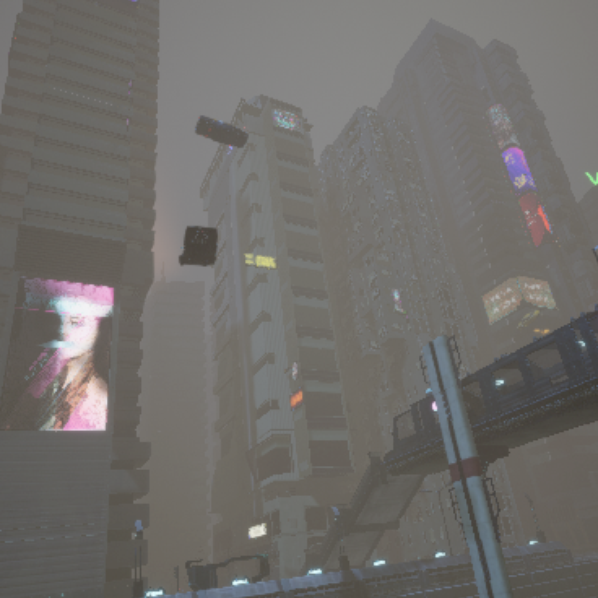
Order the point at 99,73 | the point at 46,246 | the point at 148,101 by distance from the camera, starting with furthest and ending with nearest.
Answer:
the point at 148,101, the point at 99,73, the point at 46,246

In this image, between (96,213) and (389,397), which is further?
(389,397)

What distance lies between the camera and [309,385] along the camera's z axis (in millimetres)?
63825

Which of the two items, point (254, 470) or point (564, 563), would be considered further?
point (254, 470)

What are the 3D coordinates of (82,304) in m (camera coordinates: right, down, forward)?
(-27.19, 0.86, 66.86)

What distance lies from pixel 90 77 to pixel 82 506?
149 feet

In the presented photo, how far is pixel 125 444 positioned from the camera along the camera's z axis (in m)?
48.6

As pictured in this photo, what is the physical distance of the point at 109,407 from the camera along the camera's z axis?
153 ft

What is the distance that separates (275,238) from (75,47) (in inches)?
1304

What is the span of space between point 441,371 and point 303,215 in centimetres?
4782

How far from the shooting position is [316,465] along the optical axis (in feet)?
194

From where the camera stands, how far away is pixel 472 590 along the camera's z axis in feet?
135

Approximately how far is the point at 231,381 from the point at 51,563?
132 ft

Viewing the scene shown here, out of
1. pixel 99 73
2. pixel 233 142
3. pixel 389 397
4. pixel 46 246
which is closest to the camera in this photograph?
pixel 233 142

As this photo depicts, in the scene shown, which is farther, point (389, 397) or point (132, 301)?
point (389, 397)

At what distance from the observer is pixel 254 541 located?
62.1 meters

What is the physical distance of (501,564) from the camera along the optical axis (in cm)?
2765

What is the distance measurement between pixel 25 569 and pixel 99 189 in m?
34.3

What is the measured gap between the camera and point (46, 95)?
56.3 metres

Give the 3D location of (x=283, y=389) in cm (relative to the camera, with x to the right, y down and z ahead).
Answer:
(-178, 1143, 6501)

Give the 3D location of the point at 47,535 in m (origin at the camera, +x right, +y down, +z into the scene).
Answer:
(-19.13, 18.20, 40.18)

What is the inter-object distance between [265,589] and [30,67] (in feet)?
208

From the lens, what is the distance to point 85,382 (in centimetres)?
6541
